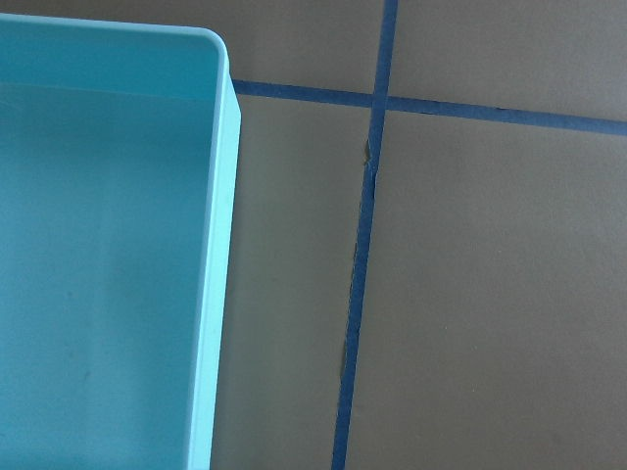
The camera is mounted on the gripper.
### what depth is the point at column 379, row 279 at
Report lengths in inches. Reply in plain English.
From where the picture was taken, the point at column 379, row 279 is about 13.3 inches away.

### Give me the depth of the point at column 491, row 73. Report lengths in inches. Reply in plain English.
The point at column 491, row 73 appears at a camera distance of 13.2 inches.

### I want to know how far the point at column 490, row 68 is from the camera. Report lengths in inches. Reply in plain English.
From the viewpoint of this photo, the point at column 490, row 68 is 13.2 inches away.

